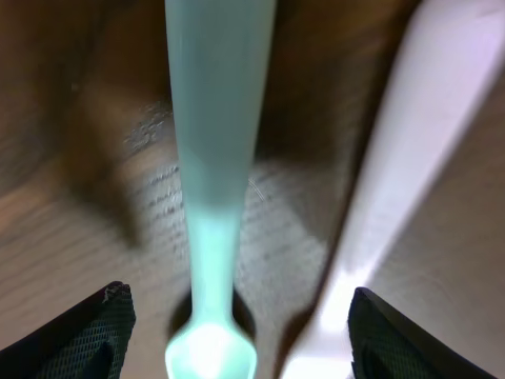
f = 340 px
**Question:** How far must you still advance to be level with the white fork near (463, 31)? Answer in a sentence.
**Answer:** The approach depth from the fingertips to the white fork near (463, 31) is about 0.009m.

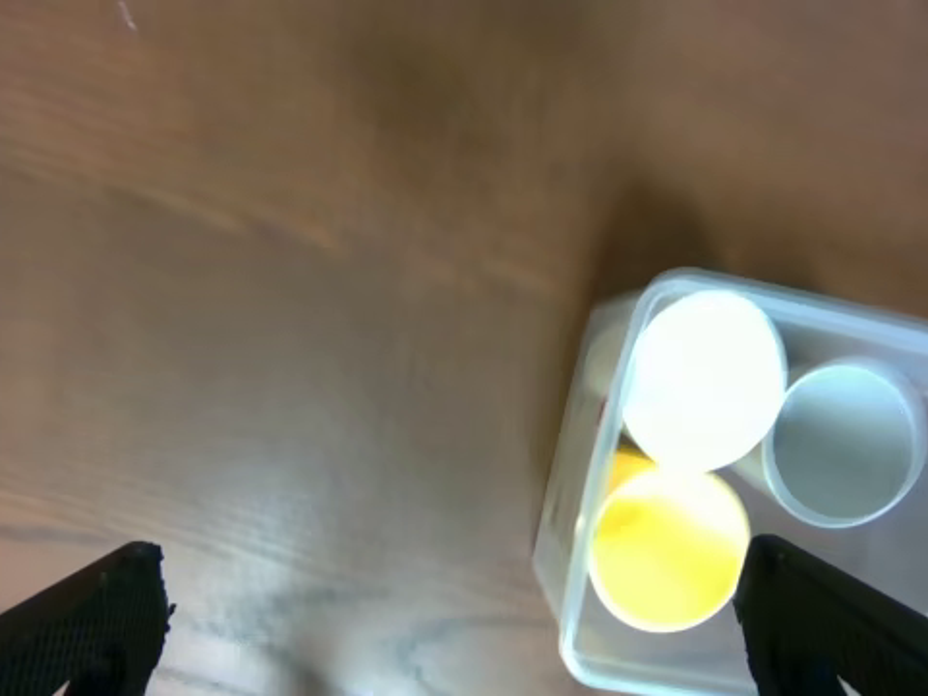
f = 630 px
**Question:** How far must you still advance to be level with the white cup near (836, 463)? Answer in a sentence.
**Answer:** The approach depth from the fingertips to the white cup near (836, 463) is about 0.179m.

